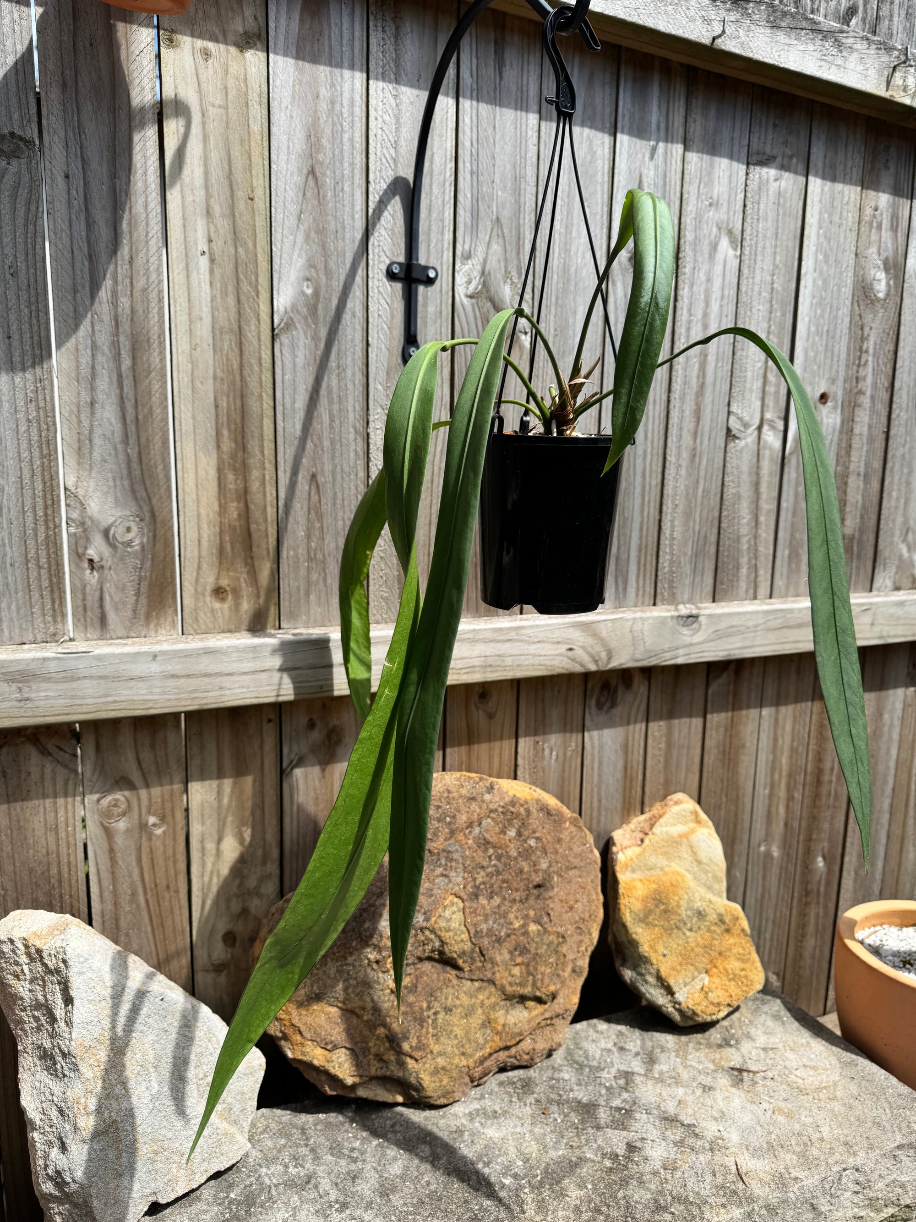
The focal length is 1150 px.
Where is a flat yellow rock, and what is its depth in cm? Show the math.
Location: (679, 915)
Edge pixels: (650, 810), (706, 1021)
Apparent size = sqrt((706 - 650)^2 + (1021 - 810)^2) = 218 px
True size: about 27.2 cm
Depth = focal length * true size / apparent size = 1150 * 27.2 / 218 = 143.5 cm
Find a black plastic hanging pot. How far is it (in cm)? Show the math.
Location: (546, 522)
Edge pixels: (544, 612), (546, 436)
Apparent size = sqrt((546 - 544)^2 + (612 - 436)^2) = 176 px
True size: about 16.2 cm
Depth = focal length * true size / apparent size = 1150 * 16.2 / 176 = 105.9 cm
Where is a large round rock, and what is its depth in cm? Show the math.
Location: (456, 953)
Edge pixels: (331, 1093), (578, 816)
Apparent size = sqrt((578 - 331)^2 + (1093 - 816)^2) = 371 px
True size: about 41.3 cm
Depth = focal length * true size / apparent size = 1150 * 41.3 / 371 = 128.0 cm
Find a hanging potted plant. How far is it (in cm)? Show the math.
Location: (433, 616)
Edge pixels: (205, 1122), (667, 213)
Apparent size = sqrt((667 - 205)^2 + (1122 - 213)^2) = 1020 px
True size: about 81.4 cm
Depth = focal length * true size / apparent size = 1150 * 81.4 / 1020 = 91.8 cm
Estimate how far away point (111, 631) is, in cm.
121.0
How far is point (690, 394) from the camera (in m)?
1.471
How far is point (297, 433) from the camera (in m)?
1.264
